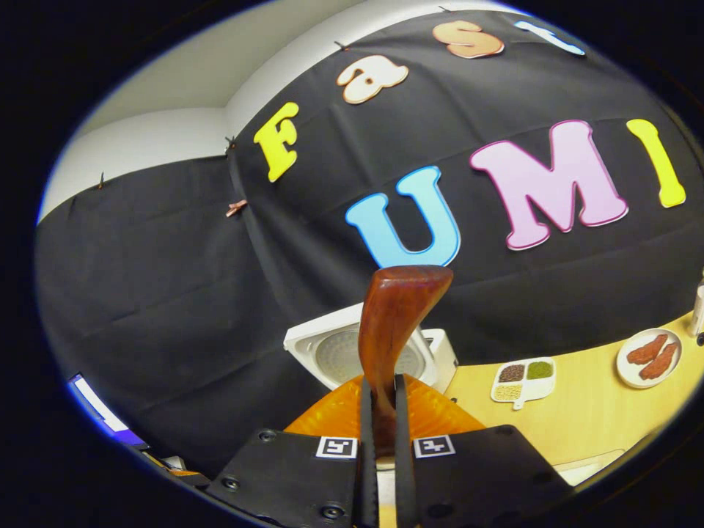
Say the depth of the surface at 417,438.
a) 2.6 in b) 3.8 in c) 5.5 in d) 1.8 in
a
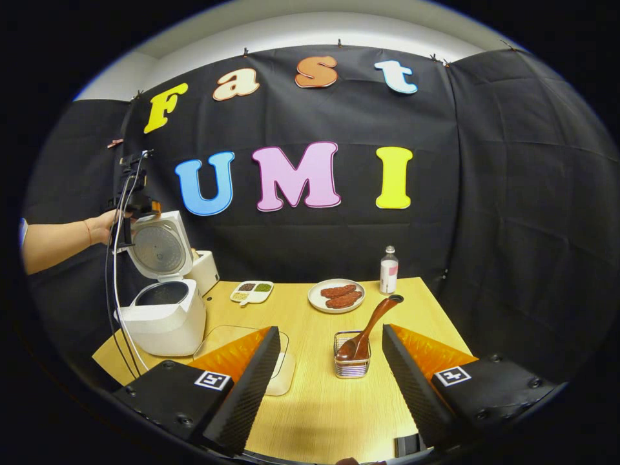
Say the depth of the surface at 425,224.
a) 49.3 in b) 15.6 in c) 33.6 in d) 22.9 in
c
